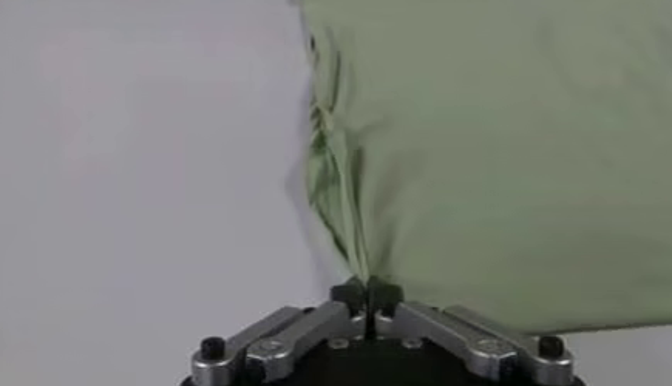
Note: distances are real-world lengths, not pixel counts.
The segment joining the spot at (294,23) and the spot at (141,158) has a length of 20.7 cm.
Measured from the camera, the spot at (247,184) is 30.4 cm away.
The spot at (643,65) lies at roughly 41.2 cm from the camera.
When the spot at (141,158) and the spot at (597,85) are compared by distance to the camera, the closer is the spot at (141,158).
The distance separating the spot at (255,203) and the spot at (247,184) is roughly 1.7 cm.
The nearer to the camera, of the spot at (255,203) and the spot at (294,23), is the spot at (255,203).
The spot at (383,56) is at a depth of 41.2 cm.
